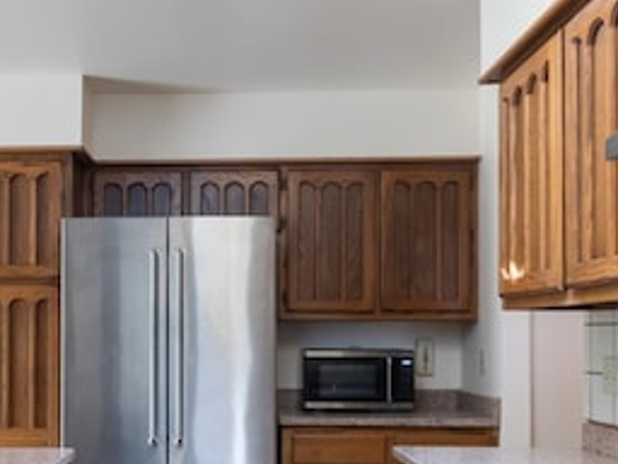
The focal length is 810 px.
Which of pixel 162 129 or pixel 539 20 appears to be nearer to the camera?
pixel 539 20

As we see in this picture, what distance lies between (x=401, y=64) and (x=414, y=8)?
61 cm

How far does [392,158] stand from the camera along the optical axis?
13.5 feet

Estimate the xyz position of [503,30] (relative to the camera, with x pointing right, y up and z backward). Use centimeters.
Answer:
(58, 61, -274)

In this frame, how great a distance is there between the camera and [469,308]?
13.2ft

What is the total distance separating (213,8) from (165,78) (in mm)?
831

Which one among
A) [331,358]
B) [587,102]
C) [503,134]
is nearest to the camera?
[587,102]

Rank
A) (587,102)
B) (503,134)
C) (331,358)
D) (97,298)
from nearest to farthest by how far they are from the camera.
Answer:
(587,102) → (503,134) → (97,298) → (331,358)

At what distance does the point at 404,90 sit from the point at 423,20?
0.89 m

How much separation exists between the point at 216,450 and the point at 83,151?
1.50 metres

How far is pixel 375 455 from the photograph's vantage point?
11.6 ft

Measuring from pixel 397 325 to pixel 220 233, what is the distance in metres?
1.31

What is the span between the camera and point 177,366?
10.7ft

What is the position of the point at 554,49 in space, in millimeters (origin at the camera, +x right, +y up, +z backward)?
(619, 456, -2296)

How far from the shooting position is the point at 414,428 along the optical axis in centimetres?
356

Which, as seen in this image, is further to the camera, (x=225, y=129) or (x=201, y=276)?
(x=225, y=129)

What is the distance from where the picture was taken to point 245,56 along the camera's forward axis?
3.57 meters

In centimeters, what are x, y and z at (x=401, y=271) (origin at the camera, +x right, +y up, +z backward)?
(44, -21, -404)

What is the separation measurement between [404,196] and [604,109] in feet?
6.98

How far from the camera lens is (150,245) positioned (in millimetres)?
3336

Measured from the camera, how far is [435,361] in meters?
4.25

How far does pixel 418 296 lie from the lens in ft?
13.2

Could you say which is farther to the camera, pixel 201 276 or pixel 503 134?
pixel 201 276
